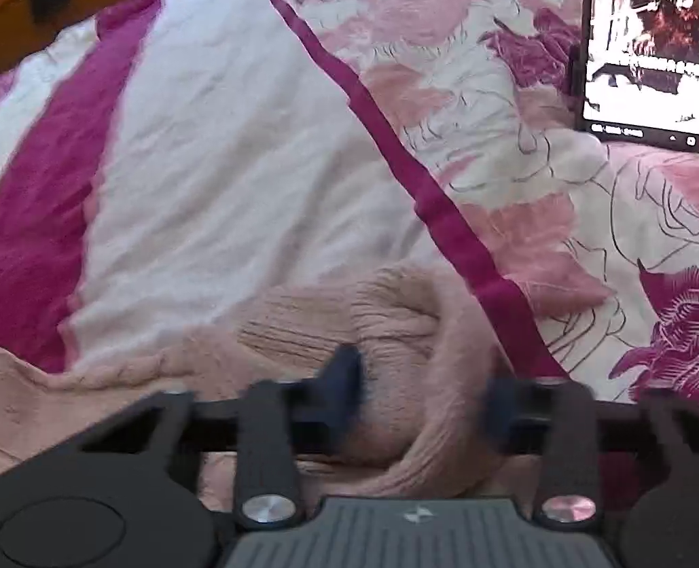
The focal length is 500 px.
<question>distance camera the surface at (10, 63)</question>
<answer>71.0 inches.</answer>
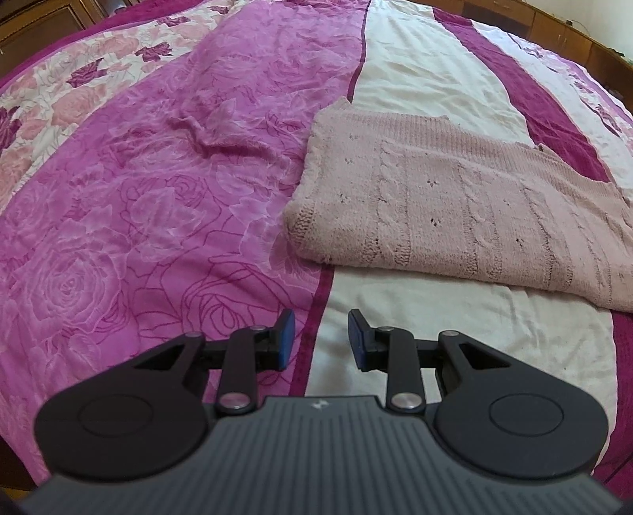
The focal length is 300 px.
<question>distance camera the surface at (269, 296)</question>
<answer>7.2 inches.</answer>
